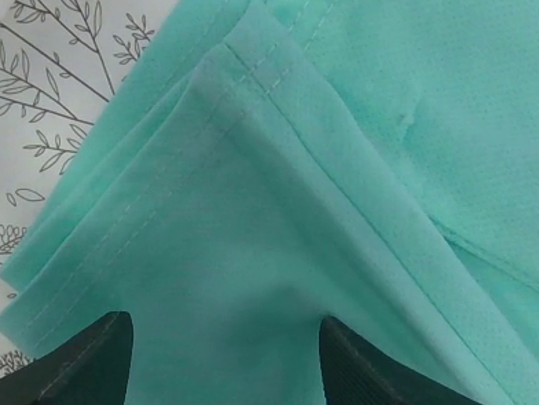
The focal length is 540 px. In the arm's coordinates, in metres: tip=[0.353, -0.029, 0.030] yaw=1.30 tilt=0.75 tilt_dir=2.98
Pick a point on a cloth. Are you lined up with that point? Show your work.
Cloth: at (403, 132)
Spot straight below the gripper: (224, 320)
Gap right in the picture ≈ 0.048 m
Gap up in the picture ≈ 0.054 m
Picture right, in the arm's axes = (cos(yaw), sin(yaw)) = (cos(1.30), sin(1.30)) = (0.267, 0.964)
Picture up, in the arm's axes = (-sin(yaw), cos(yaw)) = (-0.964, 0.267)
Move = gap right × picture right + gap up × picture up = 0.048 × (0.267, 0.964) + 0.054 × (-0.964, 0.267) = (-0.039, 0.061) m
Target = tip + move = (0.353, -0.029) + (-0.039, 0.061) = (0.314, 0.032) m
Length of the move = √((-0.039)² + 0.061²) = 0.072 m
Lined up (within 0.02 m)? 0.072 ≥ 0.02, so no
